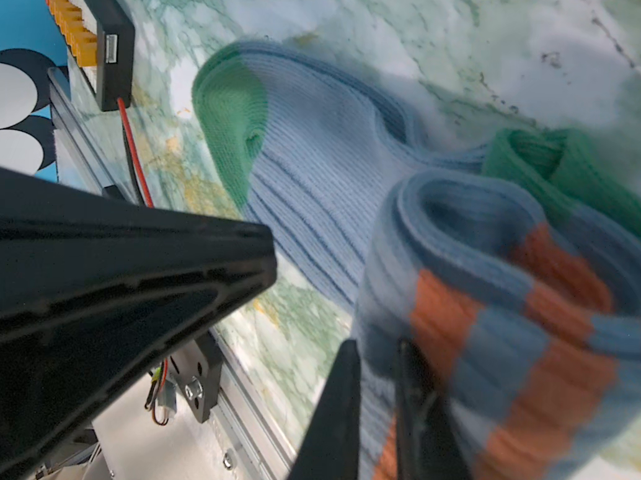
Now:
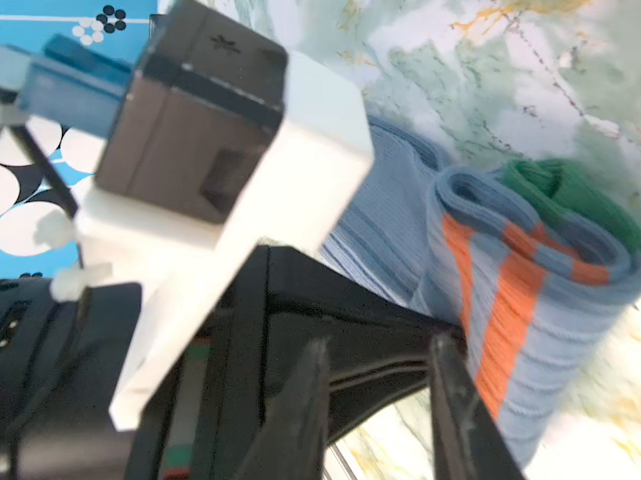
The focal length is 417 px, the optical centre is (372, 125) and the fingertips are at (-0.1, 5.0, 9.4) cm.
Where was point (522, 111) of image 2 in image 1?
[540, 60]
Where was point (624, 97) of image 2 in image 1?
out of view
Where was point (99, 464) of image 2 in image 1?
out of view
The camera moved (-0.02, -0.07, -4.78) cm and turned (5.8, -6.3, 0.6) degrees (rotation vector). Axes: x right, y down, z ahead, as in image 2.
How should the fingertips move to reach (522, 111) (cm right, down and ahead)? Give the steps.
In image 1: (540, 60)
Lens distortion: small
Without the rotation = (540, 60) rotated by (-5.8, 6.3, -0.6) degrees = (593, 98)
Shift in x = 593 - 522 = 71 px
Pixels from centre = 593 - 372 = 221 px
Depth = (focal length * move right - pixels from centre * move ahead) / shift = (417 * (-0.02) - 221 * (-4.78)) / 71 = (-8.34 - (-1056.38)) / 71 = 1048.04 / 71 = 14.8 cm
Right of the camera = (x - centre x) * depth / focal length = (522 - 372) * 14.8 / 417 = 5.3 cm
Down from the camera = (y - centre y) * depth / focal length = (111 - 125) * 14.8 / 417 = -0.5 cm
Offset = (right, down, depth) - fingertips = (5.3, -0.5, 14.8) - (-0.1, 5.0, 9.4) = (5.4, -5.5, 5.4) cm
Between the fingers? no
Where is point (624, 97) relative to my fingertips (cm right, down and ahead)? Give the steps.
In image 1: out of view, so can't triangulate
Depth by eye ≈ 12.3 cm
Right of the camera = (x - centre x) * depth / focal length = (624 - 372) * 12.3 / 417 = 7.4 cm
Down from the camera = (y - centre y) * depth / focal length = (97 - 125) * 12.3 / 417 = -0.8 cm
Offset = (right, down, depth) - fingertips = (7.4, -0.8, 12.3) - (-0.1, 5.0, 9.4) = (7.5, -5.8, 2.9) cm
Between the fingers? no
